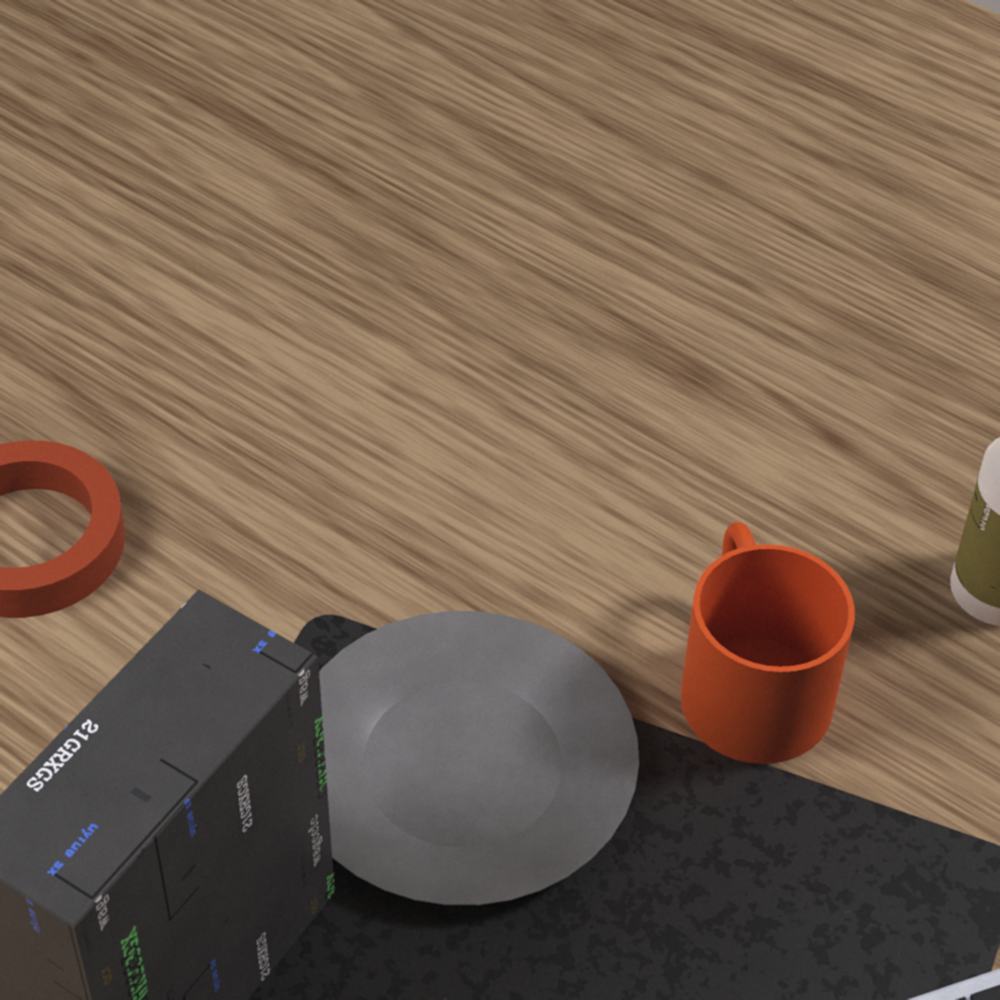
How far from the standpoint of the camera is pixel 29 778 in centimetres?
91.4

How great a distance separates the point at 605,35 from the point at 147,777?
0.793 meters

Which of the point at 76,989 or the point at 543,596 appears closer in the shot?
the point at 76,989

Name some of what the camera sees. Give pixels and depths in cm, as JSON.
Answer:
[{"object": "mug", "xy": [767, 628], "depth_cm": 120.0}]

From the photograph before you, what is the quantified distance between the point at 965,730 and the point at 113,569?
18.29 inches

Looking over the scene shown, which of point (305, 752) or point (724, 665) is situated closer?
point (305, 752)

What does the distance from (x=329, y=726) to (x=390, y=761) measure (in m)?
0.036

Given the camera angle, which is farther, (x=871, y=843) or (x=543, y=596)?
(x=543, y=596)

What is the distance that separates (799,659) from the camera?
3.935 ft

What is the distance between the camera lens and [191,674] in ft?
3.114

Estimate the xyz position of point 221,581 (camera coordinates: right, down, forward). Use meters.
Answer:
(-0.152, 0.044, 1.232)

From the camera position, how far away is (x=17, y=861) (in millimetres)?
889

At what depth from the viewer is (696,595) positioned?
112.9 cm

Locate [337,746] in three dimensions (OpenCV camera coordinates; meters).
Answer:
(-0.083, 0.125, 1.150)

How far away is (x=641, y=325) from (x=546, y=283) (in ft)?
0.220

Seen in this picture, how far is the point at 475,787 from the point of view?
114.3cm

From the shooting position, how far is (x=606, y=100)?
1.502m

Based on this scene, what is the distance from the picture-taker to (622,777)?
1137mm
